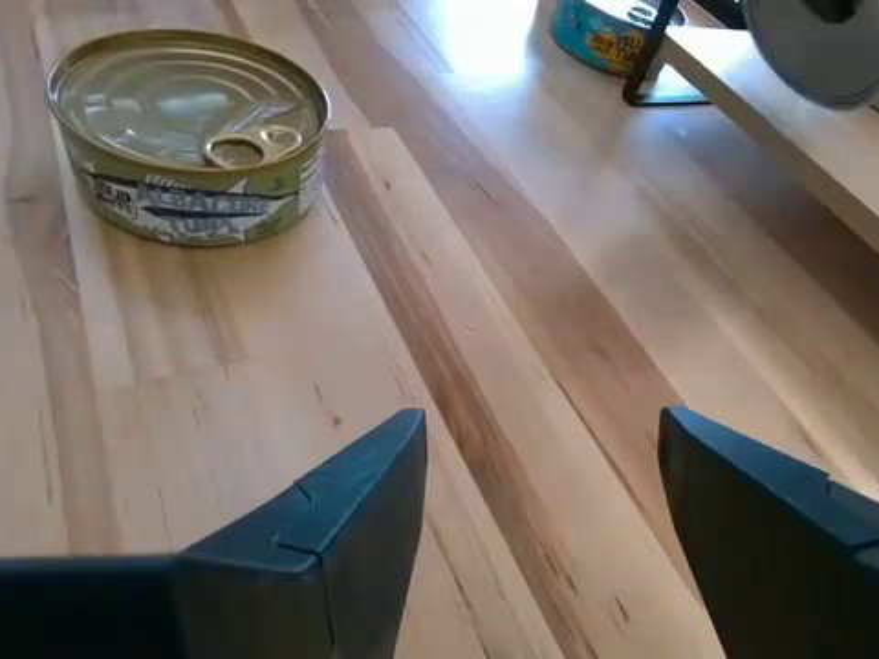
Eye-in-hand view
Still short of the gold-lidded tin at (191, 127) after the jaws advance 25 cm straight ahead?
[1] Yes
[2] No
2
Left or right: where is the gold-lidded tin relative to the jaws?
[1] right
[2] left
2
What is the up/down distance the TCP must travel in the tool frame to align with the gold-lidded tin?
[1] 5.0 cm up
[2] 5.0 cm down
1
